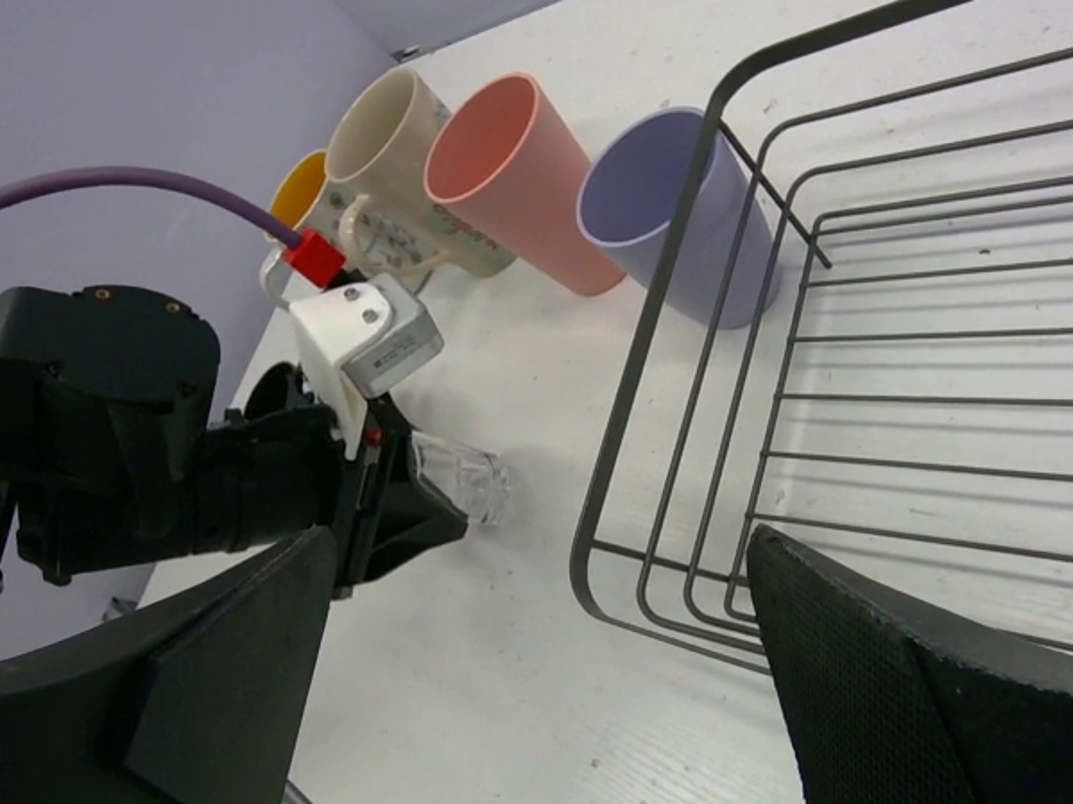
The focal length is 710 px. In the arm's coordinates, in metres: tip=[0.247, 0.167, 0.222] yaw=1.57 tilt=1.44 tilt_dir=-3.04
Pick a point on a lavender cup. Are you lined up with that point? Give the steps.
Lavender cup: at (629, 192)
Spot straight below the gripper: (850, 680)
Offset right in the image ~ -0.034 m
Offset up in the image ~ 0.239 m
Image right, in the arm's axes = (cos(yaw), sin(yaw)) = (cos(1.57), sin(1.57)) = (0.001, 1.000)
Image up, in the arm's axes = (-sin(yaw), cos(yaw)) = (-1.000, 0.001)
Move = offset right * image right + offset up * image up = -0.034 * (0.001, 1.000) + 0.239 * (-1.000, 0.001) = (-0.239, -0.034) m
Goal = tip + move = (0.247, 0.167) + (-0.239, -0.034) = (0.008, 0.133) m
Length of the move = sqrt((-0.239)**2 + (-0.034)**2) = 0.241 m
Lined up (within 0.02 m)? 0.241 >= 0.02, so no
